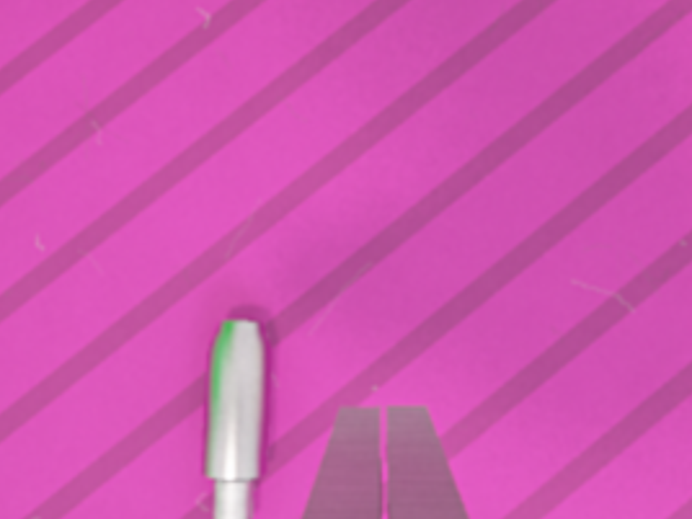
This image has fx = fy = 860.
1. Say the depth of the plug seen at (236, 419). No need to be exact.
The plug seen at (236, 419) sits about 211 millimeters away.
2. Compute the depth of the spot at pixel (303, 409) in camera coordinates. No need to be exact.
Looks like 227 millimeters.
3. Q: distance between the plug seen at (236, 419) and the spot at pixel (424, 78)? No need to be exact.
roughly 101 millimeters
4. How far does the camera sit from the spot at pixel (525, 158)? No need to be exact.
Its depth is about 225 millimeters.
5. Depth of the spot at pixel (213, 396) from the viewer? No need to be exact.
The spot at pixel (213, 396) sits about 214 millimeters away.
